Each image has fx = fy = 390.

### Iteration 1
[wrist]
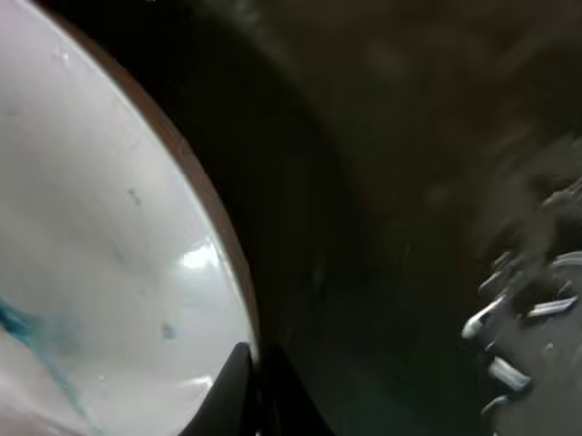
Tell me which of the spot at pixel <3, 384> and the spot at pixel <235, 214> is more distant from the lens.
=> spot at pixel <3, 384>
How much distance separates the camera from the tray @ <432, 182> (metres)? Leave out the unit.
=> 0.092
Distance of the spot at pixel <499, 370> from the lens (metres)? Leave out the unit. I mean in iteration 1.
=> 0.108
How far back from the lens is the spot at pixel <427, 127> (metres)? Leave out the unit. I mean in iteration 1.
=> 0.088

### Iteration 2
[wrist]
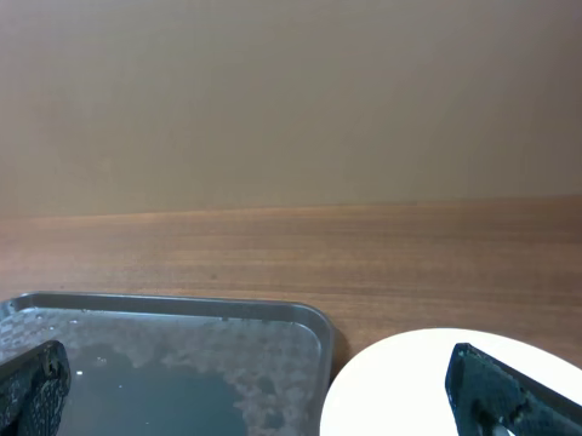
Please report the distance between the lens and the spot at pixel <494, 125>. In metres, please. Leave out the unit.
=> 0.543
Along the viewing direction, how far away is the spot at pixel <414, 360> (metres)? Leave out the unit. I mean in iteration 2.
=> 0.308
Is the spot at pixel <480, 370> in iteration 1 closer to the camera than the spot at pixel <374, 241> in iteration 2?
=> yes
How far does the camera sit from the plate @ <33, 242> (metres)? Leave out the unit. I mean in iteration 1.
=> 0.104
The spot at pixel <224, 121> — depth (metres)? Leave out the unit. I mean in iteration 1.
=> 0.095
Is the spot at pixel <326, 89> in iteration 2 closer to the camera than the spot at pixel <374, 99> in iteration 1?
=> no
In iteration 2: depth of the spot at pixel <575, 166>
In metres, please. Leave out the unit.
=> 0.552
